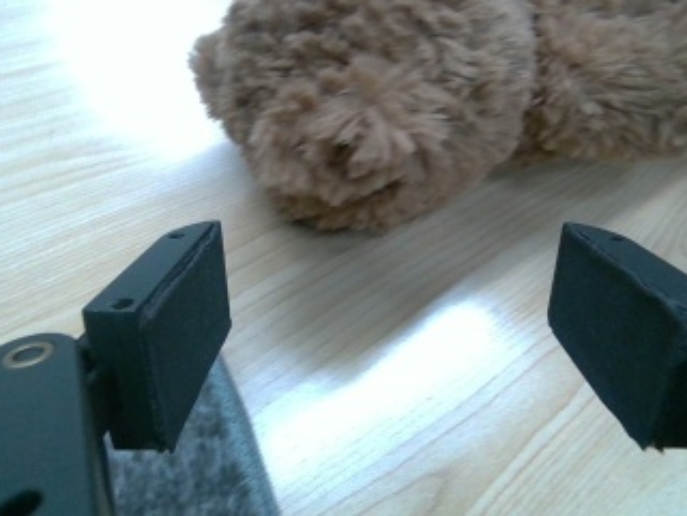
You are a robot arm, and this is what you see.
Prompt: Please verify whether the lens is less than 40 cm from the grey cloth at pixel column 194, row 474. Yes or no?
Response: yes

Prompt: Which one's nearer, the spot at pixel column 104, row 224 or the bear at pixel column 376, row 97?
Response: the bear at pixel column 376, row 97

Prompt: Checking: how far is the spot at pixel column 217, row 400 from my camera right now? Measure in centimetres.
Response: roughly 16.0 cm

